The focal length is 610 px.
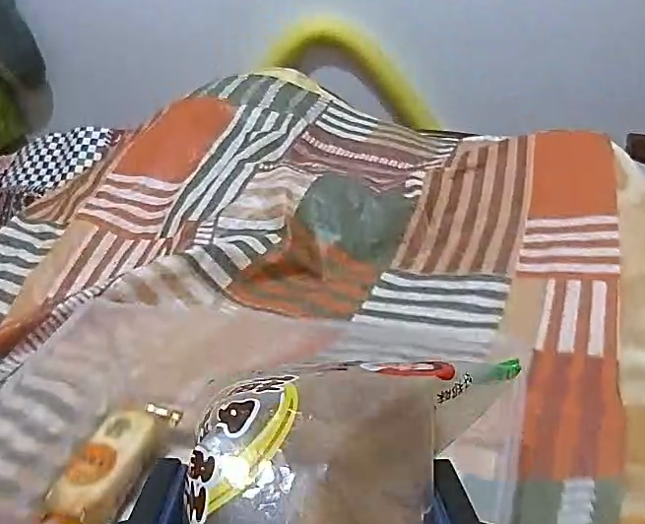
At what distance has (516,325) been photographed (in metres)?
0.481

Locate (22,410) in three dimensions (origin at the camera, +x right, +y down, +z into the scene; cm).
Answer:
(-20.8, 9.9, 37.6)

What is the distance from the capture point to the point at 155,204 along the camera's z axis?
70.9cm

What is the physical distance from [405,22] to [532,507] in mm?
1416

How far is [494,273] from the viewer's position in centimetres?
55.4

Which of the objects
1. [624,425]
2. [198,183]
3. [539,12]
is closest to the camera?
[624,425]

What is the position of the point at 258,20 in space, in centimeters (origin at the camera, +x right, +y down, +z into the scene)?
(-16.3, -64.7, 153.0)

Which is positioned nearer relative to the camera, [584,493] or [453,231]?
[584,493]

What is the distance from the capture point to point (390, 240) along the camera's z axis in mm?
612

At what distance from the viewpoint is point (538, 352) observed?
43.9cm

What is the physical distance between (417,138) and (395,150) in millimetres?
65

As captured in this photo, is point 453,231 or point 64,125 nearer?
point 453,231

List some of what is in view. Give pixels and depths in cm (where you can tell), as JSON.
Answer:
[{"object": "clear plastic box", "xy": [40, 426]}, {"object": "small orange packet", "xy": [104, 466], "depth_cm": 29.5}]

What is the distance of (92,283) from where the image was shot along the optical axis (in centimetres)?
63.5

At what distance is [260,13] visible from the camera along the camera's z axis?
152.1 cm

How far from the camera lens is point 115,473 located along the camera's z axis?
290 millimetres

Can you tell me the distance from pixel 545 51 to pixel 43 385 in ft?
4.737

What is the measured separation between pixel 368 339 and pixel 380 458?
377mm
